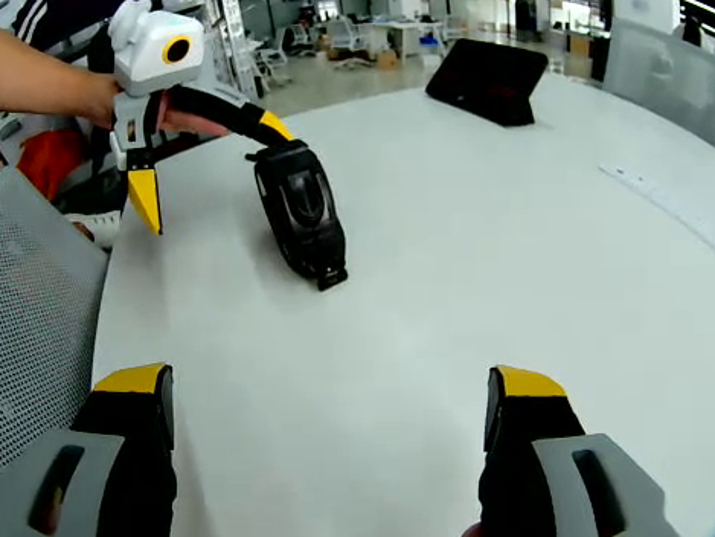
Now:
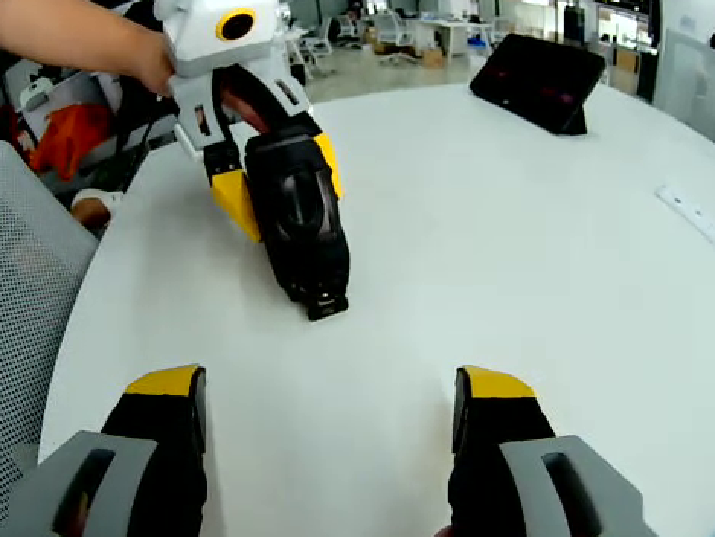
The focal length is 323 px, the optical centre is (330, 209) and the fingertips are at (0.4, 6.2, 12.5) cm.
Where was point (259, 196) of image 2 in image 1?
[274, 194]
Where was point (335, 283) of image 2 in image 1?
[336, 259]
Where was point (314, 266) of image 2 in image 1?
[319, 247]
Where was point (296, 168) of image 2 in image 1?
[302, 172]
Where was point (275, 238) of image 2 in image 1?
[287, 228]
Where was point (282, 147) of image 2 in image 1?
[289, 156]
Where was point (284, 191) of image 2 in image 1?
[295, 189]
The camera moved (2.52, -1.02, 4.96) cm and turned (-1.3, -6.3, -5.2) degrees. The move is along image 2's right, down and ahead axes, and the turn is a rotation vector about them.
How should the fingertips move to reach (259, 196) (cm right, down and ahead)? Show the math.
Match in image 1: (274, 194)
Lens distortion: small
Corrected for the turn = (274, 194) rotated by (1.3, 6.3, 5.2) degrees = (312, 184)
Shift in x = 312 − 259 = 53 px
Pixels from centre = 312 − 330 = -18 px
Depth = (focal length × move right − pixels from centre × move ahead) ÷ shift = (323 × 2.52 − (-18) × 4.96) ÷ 53 = (813.96 − (-89.28)) ÷ 53 = 903.24 ÷ 53 = 17.0 cm
Right of the camera = (x − centre x) × depth ÷ focal length = (259 − 330) × 17.0 ÷ 323 = -3.7 cm
Down from the camera = (y − centre y) × depth ÷ focal length = (196 − 209) × 17.0 ÷ 323 = -0.7 cm
From the fingertips = (right, down, depth) − fingertips = (-3.7, -0.7, 17.0) − (0.4, 6.2, 12.5) = (-4.1, -6.9, 4.5) cm
Between the fingers? no
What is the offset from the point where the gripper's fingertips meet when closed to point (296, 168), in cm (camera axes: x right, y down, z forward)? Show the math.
Match in image 1: (302, 172)
Lens distortion: small
Corrected for the turn = (302, 172) rotated by (1.3, 6.3, 5.2) degrees = (341, 164)
Shift in x = 341 − 296 = 45 px
Pixels from centre = 341 − 330 = 11 px
Depth = (focal length × move right − pixels from centre × move ahead) ÷ shift = (323 × 2.52 − 11 × 4.96) ÷ 45 = (813.96 − 54.56) ÷ 45 = 759.4 ÷ 45 = 16.9 cm
Right of the camera = (x − centre x) × depth ÷ focal length = (296 − 330) × 16.9 ÷ 323 = -1.8 cm
Down from the camera = (y − centre y) × depth ÷ focal length = (168 − 209) × 16.9 ÷ 323 = -2.1 cm
From the fingertips = (right, down, depth) − fingertips = (-1.8, -2.1, 16.9) − (0.4, 6.2, 12.5) = (-2.2, -8.3, 4.4) cm
Between the fingers? no
